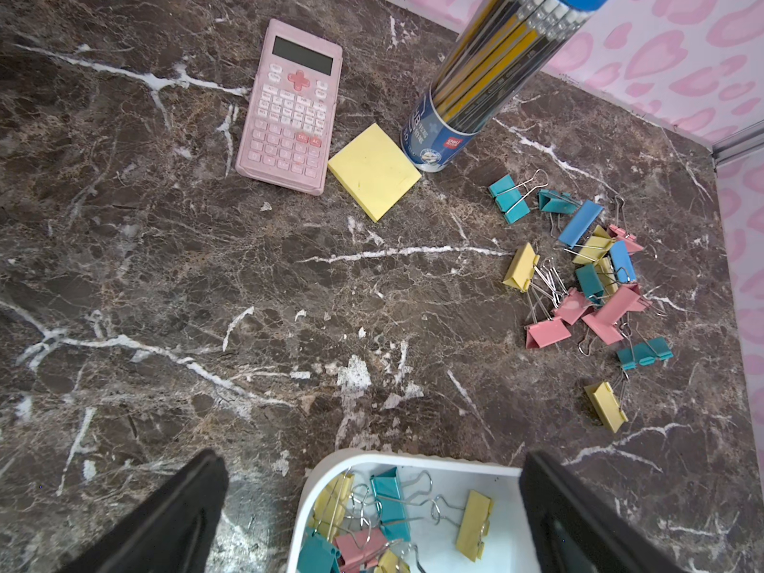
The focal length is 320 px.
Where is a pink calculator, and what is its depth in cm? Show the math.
Location: (283, 153)
Edge pixels: (250, 97), (333, 115)
Span in the image = √((333 - 250)² + (115 - 97)²) = 85 px
Physical span ≈ 8.0 cm
Depth = focal length × physical span / span in the image = 320 × 8.0 / 85 = 30.1 cm
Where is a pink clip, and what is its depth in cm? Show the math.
Location: (544, 333)
Edge pixels: (526, 340), (565, 326)
Span in the image = √((565 - 526)² + (340 - 326)²) = 41 px
Physical span ≈ 4.9 cm
Depth = focal length × physical span / span in the image = 320 × 4.9 / 41 = 38.2 cm
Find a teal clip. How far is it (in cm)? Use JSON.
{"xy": [314, 554], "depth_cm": 24.0}
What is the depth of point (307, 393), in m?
0.289
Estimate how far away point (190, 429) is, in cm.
25.6
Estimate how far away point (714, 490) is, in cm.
43.6
